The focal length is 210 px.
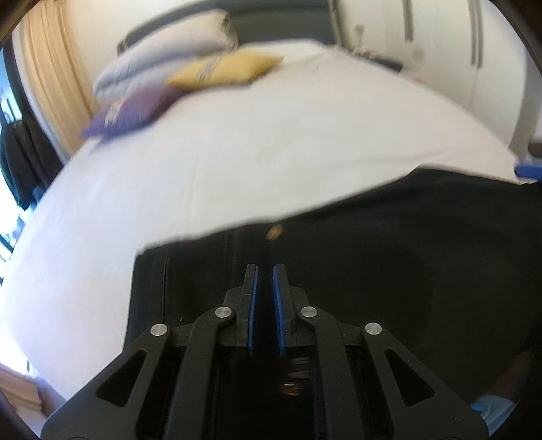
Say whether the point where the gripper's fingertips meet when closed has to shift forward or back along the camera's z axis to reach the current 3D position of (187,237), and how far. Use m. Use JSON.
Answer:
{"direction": "forward", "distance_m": 0.098}

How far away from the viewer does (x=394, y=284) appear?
0.113 metres

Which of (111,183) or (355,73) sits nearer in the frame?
(111,183)

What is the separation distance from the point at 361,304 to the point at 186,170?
31.2cm

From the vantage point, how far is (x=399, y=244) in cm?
12.8

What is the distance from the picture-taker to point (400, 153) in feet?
0.895

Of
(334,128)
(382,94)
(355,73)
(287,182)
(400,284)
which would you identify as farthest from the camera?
(355,73)

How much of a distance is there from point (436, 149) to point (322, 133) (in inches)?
8.64

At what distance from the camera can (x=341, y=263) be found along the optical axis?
0.132m

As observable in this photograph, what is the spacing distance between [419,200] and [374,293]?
100 millimetres

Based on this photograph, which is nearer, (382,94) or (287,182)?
(287,182)

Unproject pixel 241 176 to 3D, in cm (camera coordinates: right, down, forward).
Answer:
(-3.6, -5.8, 28.4)

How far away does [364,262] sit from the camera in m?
0.128

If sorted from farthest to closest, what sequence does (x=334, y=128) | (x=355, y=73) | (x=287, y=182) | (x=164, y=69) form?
(x=164, y=69), (x=355, y=73), (x=334, y=128), (x=287, y=182)

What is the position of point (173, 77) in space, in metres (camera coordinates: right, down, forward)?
(-0.399, -0.601, 0.674)

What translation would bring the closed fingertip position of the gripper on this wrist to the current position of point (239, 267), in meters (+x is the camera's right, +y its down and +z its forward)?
(-0.018, -0.003, 0.004)

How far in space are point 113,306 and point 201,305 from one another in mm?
158

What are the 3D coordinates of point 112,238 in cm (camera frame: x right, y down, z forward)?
(-23.3, 3.0, 25.2)

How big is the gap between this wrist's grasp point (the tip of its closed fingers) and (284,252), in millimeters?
19

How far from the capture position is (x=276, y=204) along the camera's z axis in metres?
0.239

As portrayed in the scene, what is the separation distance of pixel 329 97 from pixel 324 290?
0.496 m

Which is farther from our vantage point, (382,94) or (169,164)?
(382,94)

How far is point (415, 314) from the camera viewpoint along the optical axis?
0.099 meters

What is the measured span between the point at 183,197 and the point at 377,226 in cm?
24.6

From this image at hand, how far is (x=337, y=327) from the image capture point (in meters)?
0.063

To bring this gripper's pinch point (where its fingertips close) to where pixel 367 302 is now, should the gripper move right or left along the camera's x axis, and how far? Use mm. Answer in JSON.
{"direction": "right", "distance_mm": 62}

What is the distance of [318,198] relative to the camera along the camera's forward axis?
0.234 metres
